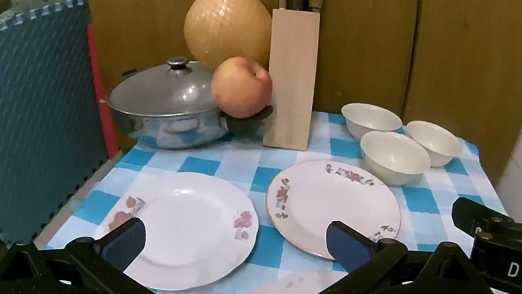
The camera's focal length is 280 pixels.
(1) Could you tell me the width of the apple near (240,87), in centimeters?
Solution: 8 cm
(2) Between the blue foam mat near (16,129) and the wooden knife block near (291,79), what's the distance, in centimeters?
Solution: 63 cm
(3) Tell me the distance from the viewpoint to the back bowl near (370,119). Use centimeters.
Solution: 50 cm
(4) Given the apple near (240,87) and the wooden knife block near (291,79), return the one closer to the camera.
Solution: the apple
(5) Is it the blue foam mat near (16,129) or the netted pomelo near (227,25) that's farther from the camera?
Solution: the blue foam mat
